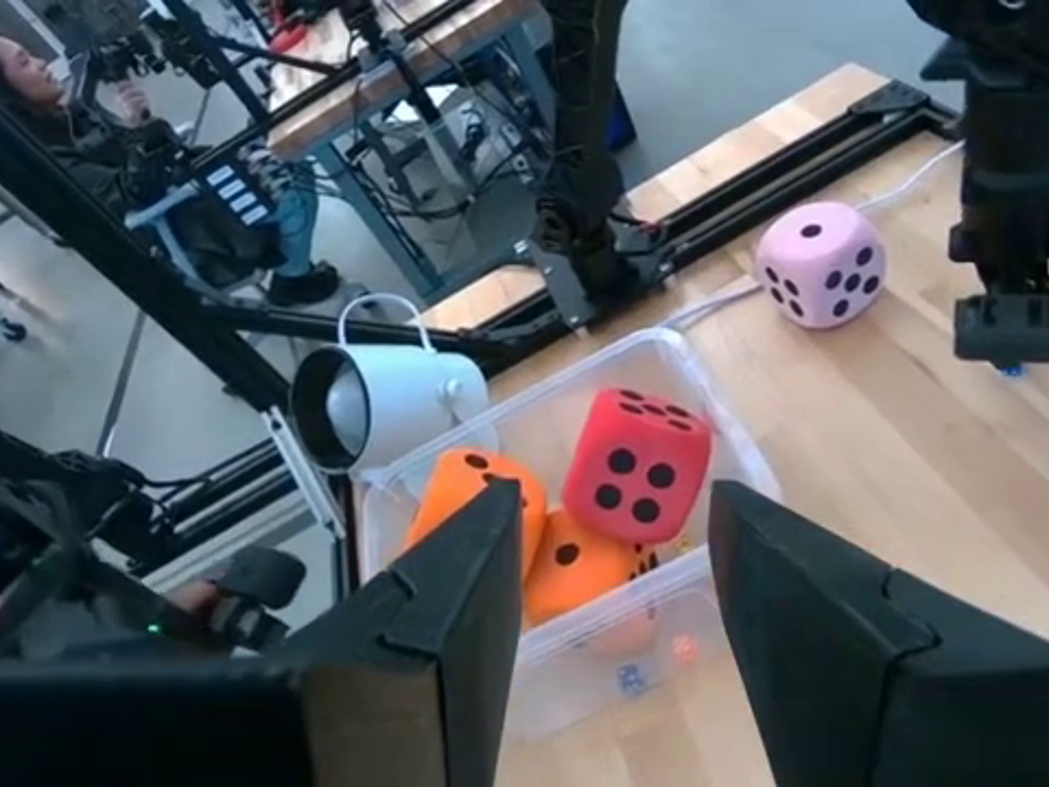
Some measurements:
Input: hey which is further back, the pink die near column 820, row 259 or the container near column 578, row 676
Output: pink die
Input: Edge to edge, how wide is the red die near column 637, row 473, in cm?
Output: 8.0
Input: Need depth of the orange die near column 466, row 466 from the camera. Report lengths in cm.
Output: 47.7
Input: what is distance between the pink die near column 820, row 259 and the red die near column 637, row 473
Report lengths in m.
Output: 0.262
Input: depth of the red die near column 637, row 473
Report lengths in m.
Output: 0.444
